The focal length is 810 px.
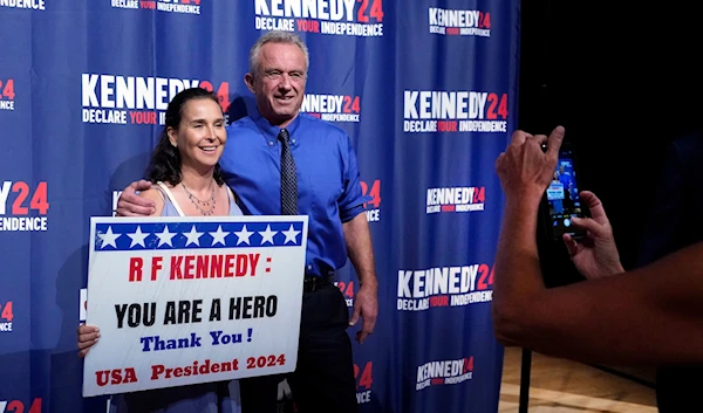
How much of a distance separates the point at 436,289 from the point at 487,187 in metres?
0.57

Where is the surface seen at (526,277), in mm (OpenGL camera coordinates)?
(251, -102, -1153)

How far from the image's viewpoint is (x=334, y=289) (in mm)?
2971

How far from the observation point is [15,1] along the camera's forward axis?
9.49 ft

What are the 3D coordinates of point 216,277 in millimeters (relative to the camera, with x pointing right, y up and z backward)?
(-416, -220, -2479)

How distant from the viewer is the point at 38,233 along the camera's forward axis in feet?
9.78

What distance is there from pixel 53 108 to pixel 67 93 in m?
0.08

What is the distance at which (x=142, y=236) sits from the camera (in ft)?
7.70

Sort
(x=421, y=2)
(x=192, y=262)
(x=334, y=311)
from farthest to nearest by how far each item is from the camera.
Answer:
(x=421, y=2) → (x=334, y=311) → (x=192, y=262)

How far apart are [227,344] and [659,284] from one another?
1726 mm

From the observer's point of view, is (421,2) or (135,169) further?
(421,2)

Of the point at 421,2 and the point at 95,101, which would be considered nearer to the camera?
the point at 95,101

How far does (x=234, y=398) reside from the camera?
265cm

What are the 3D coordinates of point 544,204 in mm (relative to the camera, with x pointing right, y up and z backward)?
(583, 7, -2438)

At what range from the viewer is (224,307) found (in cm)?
250

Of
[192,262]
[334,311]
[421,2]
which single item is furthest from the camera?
[421,2]

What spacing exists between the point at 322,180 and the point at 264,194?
0.23 m

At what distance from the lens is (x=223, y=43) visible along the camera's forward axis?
10.7 ft

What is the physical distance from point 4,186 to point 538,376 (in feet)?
11.6

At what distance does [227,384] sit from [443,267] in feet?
5.04

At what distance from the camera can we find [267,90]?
2.92 m

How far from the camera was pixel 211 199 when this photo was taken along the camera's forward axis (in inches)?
106

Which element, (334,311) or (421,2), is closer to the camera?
(334,311)
